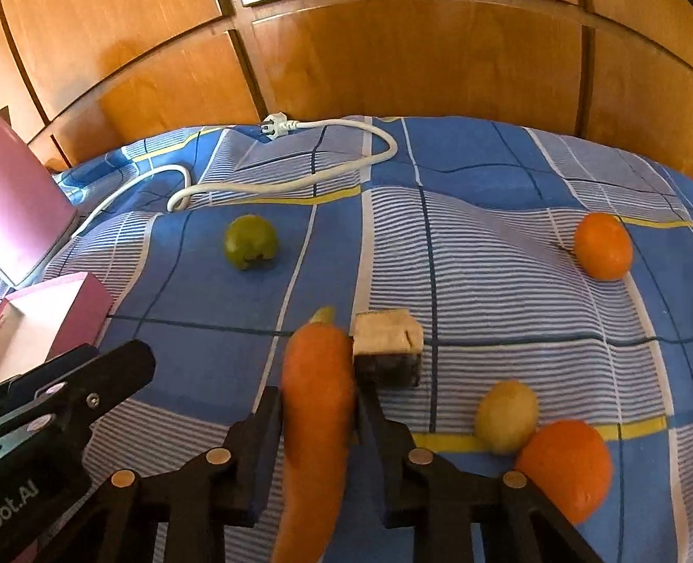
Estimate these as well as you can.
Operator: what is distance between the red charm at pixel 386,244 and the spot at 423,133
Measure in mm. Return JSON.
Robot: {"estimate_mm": null}
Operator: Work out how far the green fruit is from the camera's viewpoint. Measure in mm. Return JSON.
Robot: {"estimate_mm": 177}
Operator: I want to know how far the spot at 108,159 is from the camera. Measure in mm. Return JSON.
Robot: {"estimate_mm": 345}
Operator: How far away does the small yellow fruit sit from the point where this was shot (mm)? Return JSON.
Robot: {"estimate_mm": 97}
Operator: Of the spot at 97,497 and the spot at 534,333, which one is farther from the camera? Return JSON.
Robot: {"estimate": "spot at 534,333"}
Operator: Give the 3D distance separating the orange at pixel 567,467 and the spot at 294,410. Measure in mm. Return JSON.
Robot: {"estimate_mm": 96}
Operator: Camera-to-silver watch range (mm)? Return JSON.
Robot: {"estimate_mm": null}
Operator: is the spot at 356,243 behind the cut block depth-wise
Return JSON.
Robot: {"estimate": true}
